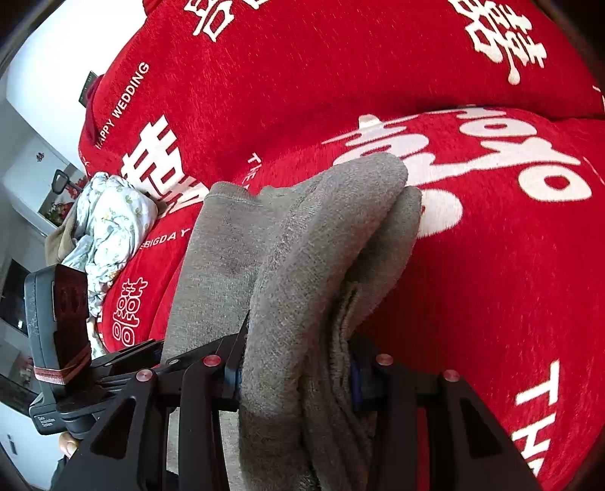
depth to point <208, 295> = 15.7cm
distance from camera to point <352, 144> = 32.2cm
point <458, 159> camera range = 19.6cm
point <416, 306> to point <208, 295> straight line = 14.9cm
point <147, 331> vs point <416, 306> depth delta = 22.3cm
